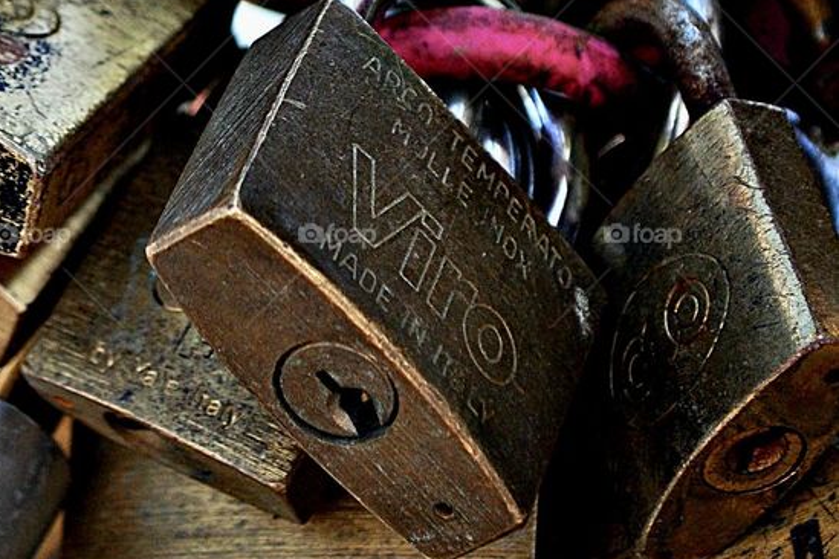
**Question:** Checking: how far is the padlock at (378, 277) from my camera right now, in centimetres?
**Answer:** 23.0

